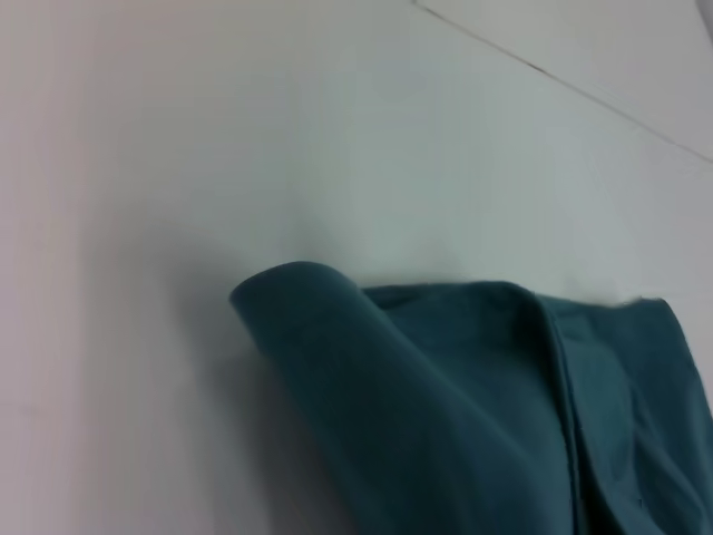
### camera to the spot at column 90, row 161 distance pls
Report lengths in cm. Leave out the unit.
22.2

### camera to the spot at column 94, row 412 distance pls
Report lengths in cm. Leave out the unit.
19.4

### camera to the spot at column 563, row 297 distance pls
Report lengths in cm. Leave out the unit.
38.1

### camera to the spot at column 361, row 281 distance pls
Report lengths in cm. Leave out the unit.
28.2

### camera to the spot at column 235, row 276 distance pls
Report lengths in cm. Leave out the unit.
24.2

### camera to the spot at column 501, row 137 distance pls
Report lengths in cm. Leave out the unit.
40.5

### I'd like the distance from the camera to the spot at column 380, row 173. Report lengths in cm. Leave out the unit.
31.7

